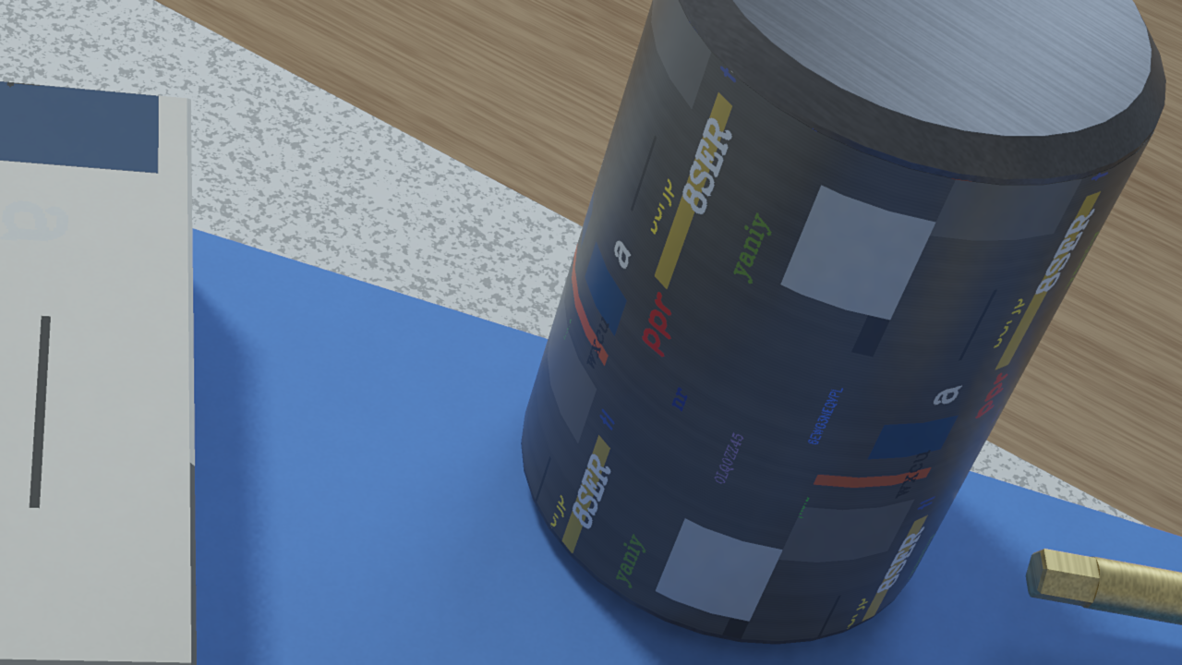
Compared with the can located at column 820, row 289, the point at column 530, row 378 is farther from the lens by 9.1 cm.
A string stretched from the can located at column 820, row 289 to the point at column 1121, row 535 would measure 12.6 cm.
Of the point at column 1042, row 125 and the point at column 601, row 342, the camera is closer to the point at column 1042, row 125.
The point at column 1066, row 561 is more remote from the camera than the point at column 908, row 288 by 7.0 cm.
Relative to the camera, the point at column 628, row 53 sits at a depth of 169.1 cm.
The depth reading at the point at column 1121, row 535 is 37.8 cm.
